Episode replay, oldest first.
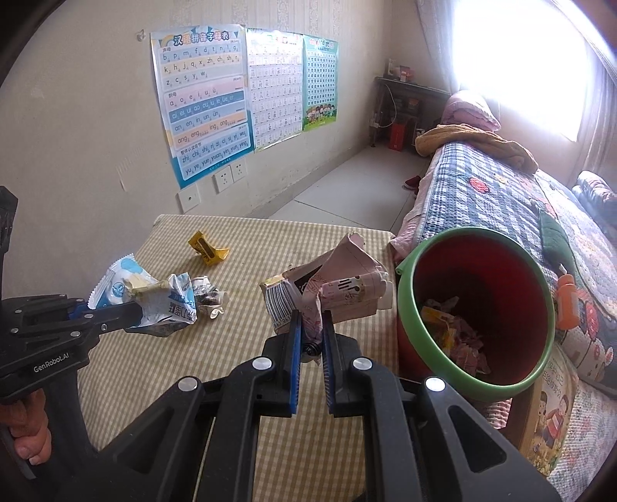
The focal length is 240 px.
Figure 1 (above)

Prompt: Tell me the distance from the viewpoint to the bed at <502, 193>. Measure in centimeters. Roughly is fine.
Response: About 57 centimeters.

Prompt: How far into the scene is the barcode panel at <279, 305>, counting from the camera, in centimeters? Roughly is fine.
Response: About 12 centimeters.

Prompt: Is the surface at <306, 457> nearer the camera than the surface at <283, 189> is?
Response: Yep.

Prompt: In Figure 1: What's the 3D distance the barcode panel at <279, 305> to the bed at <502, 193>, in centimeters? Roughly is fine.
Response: About 83 centimeters.

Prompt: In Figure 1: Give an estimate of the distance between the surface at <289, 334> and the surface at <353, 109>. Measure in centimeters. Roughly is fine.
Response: About 192 centimeters.

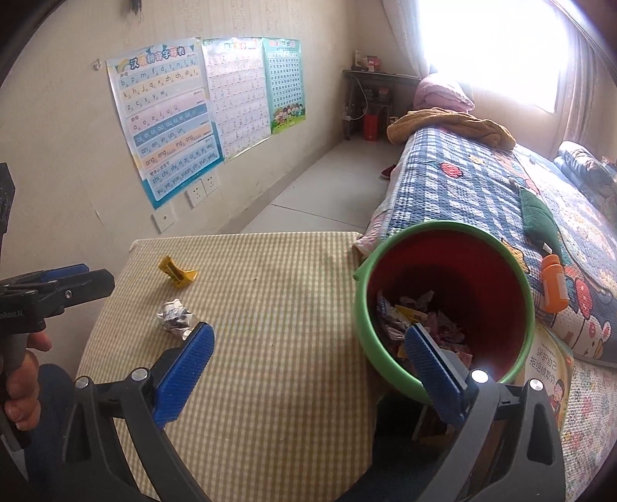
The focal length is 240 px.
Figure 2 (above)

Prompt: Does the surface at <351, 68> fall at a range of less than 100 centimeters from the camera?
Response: Nope.

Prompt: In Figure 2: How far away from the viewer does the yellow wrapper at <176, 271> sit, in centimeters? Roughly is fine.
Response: About 38 centimeters.

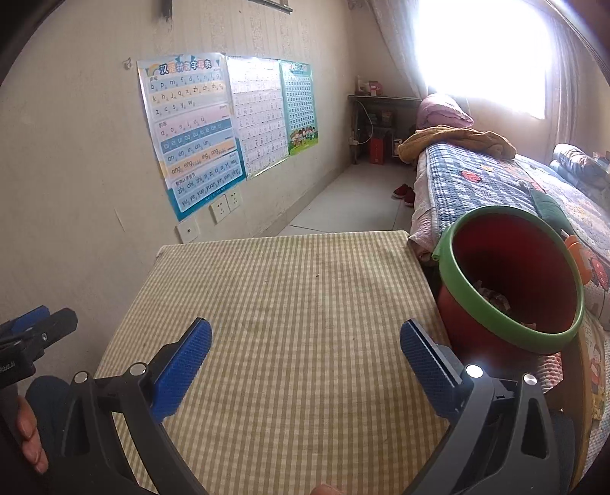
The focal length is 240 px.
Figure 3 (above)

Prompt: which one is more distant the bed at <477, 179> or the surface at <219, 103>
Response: The surface at <219, 103>.

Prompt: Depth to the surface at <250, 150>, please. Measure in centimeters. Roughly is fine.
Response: About 96 centimeters.

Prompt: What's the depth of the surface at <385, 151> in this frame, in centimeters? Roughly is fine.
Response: About 216 centimeters.

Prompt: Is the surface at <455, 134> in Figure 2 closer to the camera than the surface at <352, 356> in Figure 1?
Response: Nope.

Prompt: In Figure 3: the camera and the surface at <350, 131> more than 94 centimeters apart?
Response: Yep.

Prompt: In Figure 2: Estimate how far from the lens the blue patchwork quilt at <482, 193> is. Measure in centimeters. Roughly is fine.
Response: About 52 centimeters.

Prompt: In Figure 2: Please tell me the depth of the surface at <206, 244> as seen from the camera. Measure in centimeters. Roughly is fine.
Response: About 48 centimeters.

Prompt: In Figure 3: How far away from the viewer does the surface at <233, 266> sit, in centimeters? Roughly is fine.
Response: About 42 centimeters.

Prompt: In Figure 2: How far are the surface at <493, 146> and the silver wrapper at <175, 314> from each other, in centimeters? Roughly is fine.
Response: About 150 centimeters.

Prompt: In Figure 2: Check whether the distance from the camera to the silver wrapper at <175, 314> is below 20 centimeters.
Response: Nope.

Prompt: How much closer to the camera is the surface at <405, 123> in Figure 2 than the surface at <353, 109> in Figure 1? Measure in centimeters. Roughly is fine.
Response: 45 centimeters.

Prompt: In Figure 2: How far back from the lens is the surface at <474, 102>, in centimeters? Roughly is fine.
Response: About 152 centimeters.

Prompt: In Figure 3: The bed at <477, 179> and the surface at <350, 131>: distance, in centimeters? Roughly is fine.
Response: About 178 centimeters.

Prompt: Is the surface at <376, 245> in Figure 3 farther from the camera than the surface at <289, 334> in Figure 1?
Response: Yep.

